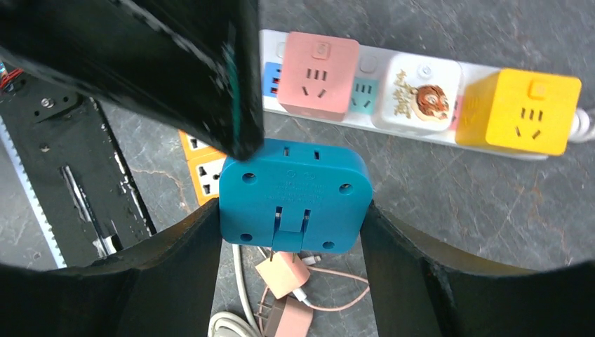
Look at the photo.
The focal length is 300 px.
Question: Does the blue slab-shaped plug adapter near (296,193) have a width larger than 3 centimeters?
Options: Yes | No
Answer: Yes

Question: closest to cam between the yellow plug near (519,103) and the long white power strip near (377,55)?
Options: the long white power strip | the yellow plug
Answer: the yellow plug

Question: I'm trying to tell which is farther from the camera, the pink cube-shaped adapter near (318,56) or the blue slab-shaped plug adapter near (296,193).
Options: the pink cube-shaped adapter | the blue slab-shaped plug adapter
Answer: the pink cube-shaped adapter

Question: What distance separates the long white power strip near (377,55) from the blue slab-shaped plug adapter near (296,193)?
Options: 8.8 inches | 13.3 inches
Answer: 8.8 inches

